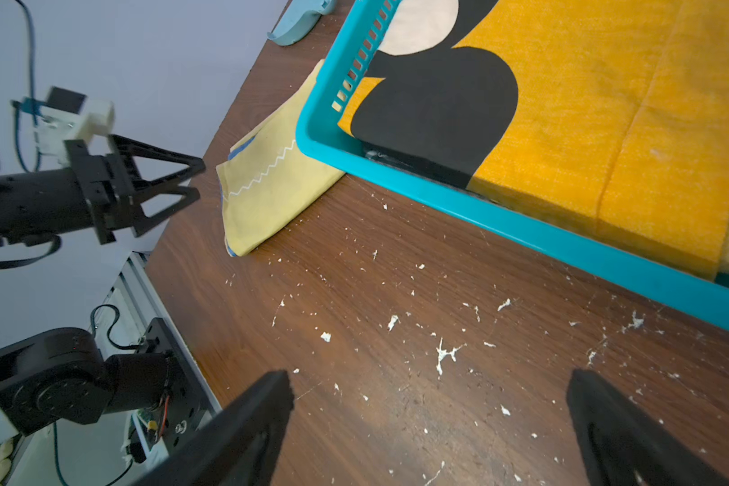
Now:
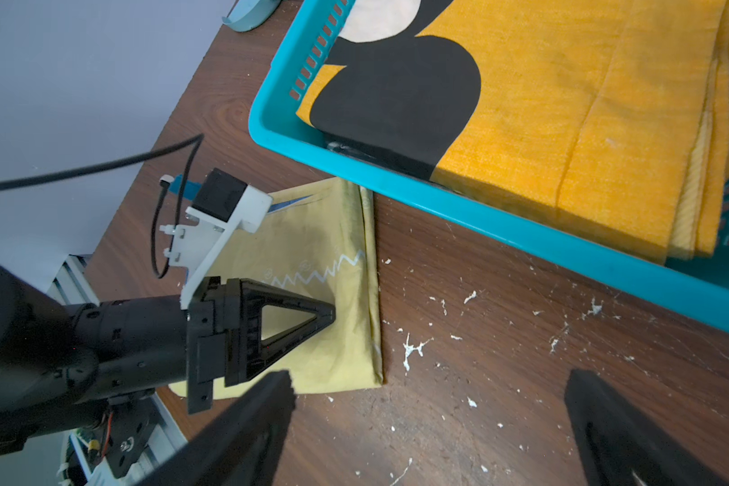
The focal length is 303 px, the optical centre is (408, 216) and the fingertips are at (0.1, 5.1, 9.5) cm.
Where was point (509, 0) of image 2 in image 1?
[547, 9]
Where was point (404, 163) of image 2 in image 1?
[440, 171]
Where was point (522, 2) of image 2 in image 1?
[560, 11]
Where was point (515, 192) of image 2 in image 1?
[554, 202]
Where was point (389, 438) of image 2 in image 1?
[422, 440]
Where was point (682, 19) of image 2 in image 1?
out of view
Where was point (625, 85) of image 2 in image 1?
[671, 93]
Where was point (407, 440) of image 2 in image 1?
[440, 443]
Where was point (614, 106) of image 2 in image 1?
[659, 115]
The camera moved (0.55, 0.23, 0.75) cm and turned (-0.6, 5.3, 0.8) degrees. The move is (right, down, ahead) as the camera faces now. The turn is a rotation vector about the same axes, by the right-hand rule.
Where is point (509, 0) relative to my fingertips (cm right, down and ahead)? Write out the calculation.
Same point in image 1: (547, 9)
Lens distortion: small
With the camera's turn undone = (547, 9) rotated by (0.6, -5.3, -0.8) degrees = (512, 10)
Shift in y = 10 − 0 = 10 px
Pixels from centre = 10 − 216 = -206 px
Depth = (focal length × move down − pixels from centre × move ahead) ÷ shift = (303 × 0.23 − (-206) × 0.75) ÷ 10 = (69.69 − (-154.5)) ÷ 10 = 224.19 ÷ 10 = 22.4 cm
Right of the camera ≈ 7.4 cm
Down from the camera ≈ -14.9 cm
From the fingertips = (right, down, depth) − fingertips = (7.4, -14.9, 22.4) − (0.1, 5.1, 9.5) = (7.3, -20.0, 12.9) cm
Would the fingertips close on that exact spot? no
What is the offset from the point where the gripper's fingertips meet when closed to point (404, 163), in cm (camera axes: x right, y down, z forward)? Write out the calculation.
Same point in image 1: (440, 171)
Lens distortion: small
With the camera's turn undone = (440, 171) rotated by (0.6, -5.3, -0.8) degrees = (411, 168)
Shift in x = 411 − 404 = 7 px, too small to triangulate
Depth ≈ 22.3 cm
Right of the camera ≈ -0.3 cm
Down from the camera ≈ -3.7 cm
From the fingertips = (right, down, depth) − fingertips = (-0.3, -3.7, 22.3) − (0.1, 5.1, 9.5) = (-0.4, -8.8, 12.8) cm
Would the fingertips close on that exact spot? no
